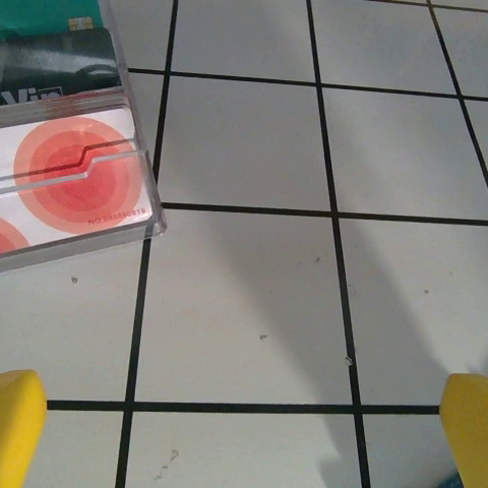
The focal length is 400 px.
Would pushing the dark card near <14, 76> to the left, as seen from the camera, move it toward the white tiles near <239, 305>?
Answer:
no
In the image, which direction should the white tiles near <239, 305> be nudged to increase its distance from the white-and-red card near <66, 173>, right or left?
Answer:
right
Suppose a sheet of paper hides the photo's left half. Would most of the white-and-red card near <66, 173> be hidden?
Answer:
yes
